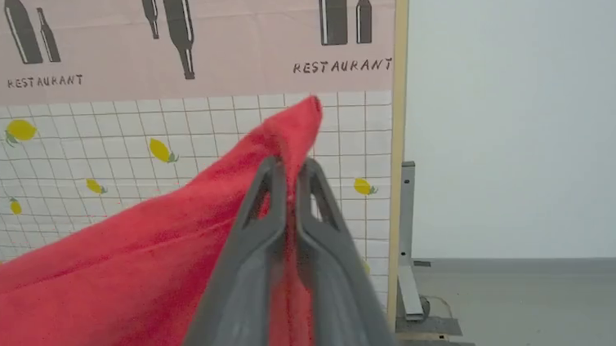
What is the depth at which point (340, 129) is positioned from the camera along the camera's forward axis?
75.5 centimetres

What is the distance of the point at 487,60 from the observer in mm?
842

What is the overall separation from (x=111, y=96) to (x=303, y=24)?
40.1cm

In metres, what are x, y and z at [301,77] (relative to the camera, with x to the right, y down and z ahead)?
(-0.010, -0.171, 0.711)

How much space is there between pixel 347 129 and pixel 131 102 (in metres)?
0.422

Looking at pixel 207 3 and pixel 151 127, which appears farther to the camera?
pixel 151 127

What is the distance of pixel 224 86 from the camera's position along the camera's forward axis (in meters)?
0.728

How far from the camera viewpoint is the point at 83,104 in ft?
2.509

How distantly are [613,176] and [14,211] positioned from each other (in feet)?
4.549

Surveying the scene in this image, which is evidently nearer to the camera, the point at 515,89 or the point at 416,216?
the point at 515,89

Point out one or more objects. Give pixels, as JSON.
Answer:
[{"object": "garment", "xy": [40, 320]}]

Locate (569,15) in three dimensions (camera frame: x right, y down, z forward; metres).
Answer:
(0.513, -0.309, 0.791)

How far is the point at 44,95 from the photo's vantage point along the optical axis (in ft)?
2.494

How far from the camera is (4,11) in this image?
2.220 feet

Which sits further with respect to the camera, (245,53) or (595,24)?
(595,24)

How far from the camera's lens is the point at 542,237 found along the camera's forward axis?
1.040 metres

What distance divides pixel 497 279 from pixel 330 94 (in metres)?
0.726

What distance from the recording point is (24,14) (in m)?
0.680
